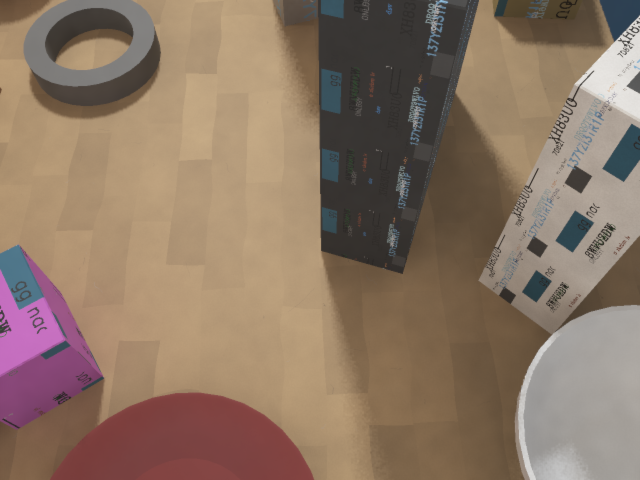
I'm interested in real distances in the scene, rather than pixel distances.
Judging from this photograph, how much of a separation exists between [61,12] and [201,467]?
0.417 metres

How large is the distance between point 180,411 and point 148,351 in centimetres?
5.7

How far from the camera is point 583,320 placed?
0.370m

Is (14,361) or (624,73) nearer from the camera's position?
(624,73)

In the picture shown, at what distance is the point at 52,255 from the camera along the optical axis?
18.45 inches

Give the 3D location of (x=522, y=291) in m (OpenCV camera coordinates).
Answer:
(0.137, 0.035, 0.424)

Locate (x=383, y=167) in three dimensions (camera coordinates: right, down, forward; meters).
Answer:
(0.036, -0.041, 0.357)

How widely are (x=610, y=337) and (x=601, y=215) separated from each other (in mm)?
109

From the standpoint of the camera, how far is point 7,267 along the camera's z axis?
0.381m

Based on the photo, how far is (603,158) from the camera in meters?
0.297

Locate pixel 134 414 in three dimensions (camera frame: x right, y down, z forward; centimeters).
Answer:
(-11.5, 10.9, 39.1)

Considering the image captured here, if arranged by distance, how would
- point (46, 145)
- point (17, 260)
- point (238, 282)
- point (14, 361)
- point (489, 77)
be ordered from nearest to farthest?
point (14, 361)
point (17, 260)
point (238, 282)
point (46, 145)
point (489, 77)

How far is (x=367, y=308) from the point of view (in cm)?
44.6

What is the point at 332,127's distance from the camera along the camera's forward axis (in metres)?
0.341

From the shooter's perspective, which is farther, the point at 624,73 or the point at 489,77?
the point at 489,77

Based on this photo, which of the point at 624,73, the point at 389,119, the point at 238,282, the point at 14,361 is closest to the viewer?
the point at 624,73

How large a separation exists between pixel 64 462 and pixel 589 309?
36.0 cm

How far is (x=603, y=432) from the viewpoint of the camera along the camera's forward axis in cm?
39.9

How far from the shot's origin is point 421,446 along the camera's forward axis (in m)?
0.399

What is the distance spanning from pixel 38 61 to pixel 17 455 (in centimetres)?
32.2

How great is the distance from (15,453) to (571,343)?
35.6 centimetres

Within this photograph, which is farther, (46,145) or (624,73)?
(46,145)

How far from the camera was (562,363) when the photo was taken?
0.394m
